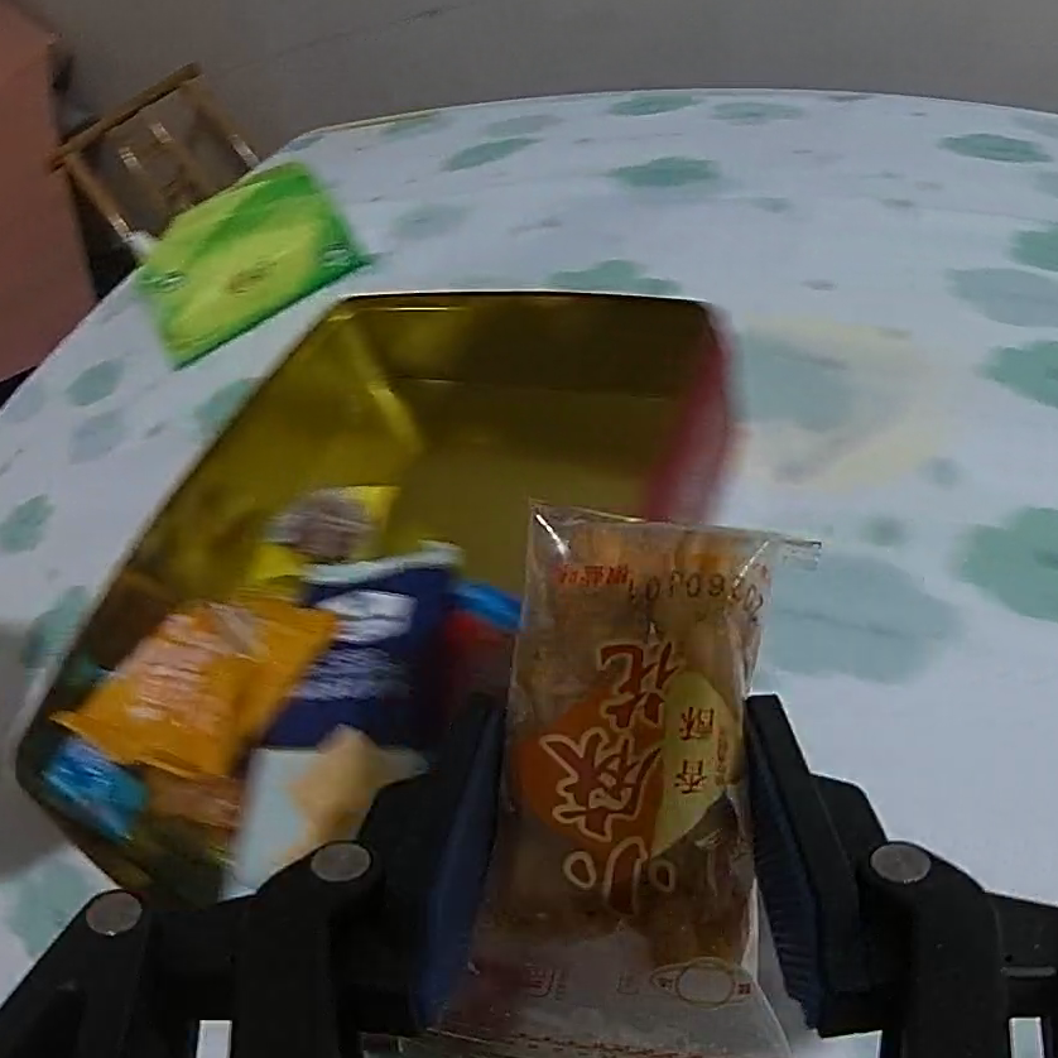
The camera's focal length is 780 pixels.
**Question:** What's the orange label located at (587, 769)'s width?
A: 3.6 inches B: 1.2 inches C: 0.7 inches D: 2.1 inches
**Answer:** B: 1.2 inches

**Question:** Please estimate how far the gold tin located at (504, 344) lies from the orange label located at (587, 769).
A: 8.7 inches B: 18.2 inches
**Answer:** A: 8.7 inches

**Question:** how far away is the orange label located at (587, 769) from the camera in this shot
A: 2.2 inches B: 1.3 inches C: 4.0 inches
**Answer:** C: 4.0 inches

